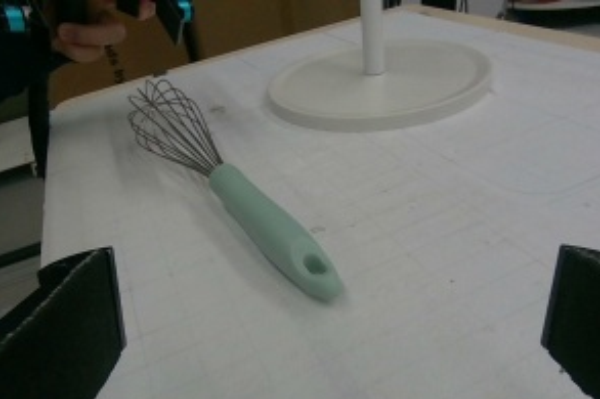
- How wide should I open the fingers to get around the pale green plastic handle? (in centimetres)
- 2.4cm.
- which of the pale green plastic handle and the whisk does the camera see from farther away
A. the whisk B. the pale green plastic handle
- A
- For the log: distance between the whisk near (168,123) and the pale green plastic handle near (279,236)?
A. 48.9cm B. 26.0cm
- B
